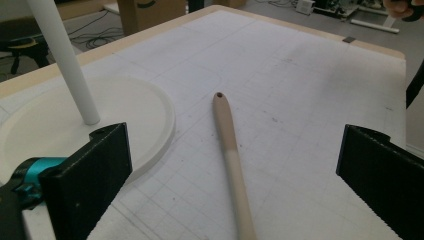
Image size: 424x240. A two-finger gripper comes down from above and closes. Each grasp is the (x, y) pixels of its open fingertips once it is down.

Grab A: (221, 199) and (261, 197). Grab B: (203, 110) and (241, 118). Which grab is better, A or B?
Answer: B

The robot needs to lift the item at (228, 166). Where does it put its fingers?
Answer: [[211, 141], [242, 139]]

